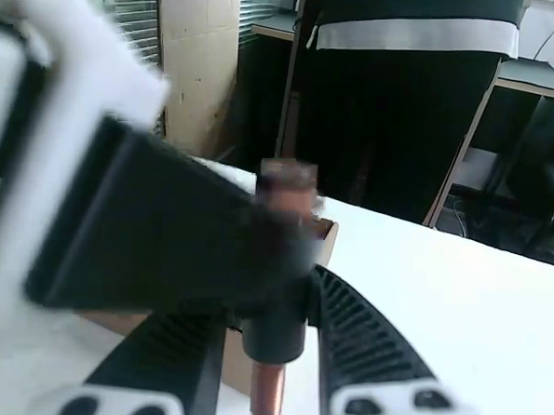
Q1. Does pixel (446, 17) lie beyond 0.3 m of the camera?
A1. Yes.

